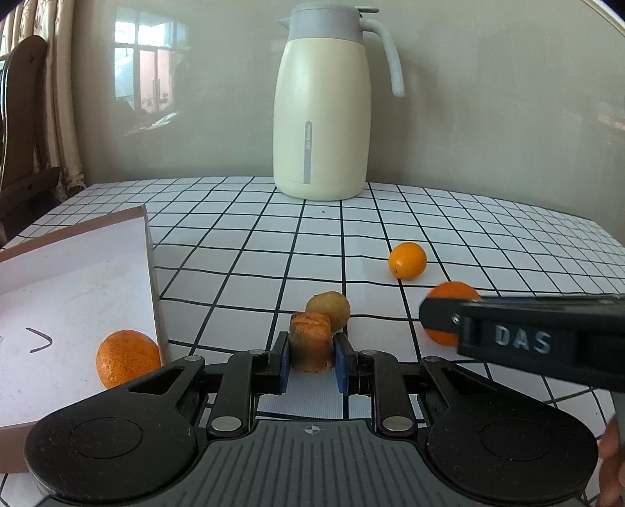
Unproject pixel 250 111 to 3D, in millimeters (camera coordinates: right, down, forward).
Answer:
(-104, -270, 440)

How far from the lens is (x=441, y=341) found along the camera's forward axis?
175 millimetres

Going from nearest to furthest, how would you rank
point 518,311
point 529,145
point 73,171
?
point 518,311 < point 529,145 < point 73,171

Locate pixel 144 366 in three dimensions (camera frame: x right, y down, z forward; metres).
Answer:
(-0.081, 0.047, 0.119)

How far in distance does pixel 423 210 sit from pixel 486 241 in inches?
3.92

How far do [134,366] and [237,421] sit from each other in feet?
0.29

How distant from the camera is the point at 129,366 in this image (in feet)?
0.37

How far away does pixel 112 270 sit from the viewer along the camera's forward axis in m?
0.23

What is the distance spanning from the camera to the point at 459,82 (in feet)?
1.23

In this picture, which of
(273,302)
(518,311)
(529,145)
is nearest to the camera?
(518,311)

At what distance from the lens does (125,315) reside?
18.4cm

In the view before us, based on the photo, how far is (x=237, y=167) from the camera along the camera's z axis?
1.625 feet

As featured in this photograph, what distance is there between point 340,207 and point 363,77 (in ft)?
0.58

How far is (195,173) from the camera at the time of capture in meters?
0.50

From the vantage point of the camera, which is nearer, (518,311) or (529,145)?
(518,311)

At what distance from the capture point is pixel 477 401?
0.06m

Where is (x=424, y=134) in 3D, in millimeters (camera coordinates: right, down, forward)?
(193, -232, 436)

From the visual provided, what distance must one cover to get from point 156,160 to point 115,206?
6.82 inches

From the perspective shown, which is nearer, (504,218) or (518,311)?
(518,311)

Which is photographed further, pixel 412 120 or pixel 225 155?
pixel 225 155

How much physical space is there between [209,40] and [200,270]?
1.399 ft

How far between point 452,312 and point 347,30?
0.34 m

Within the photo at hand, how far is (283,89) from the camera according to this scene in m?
0.32
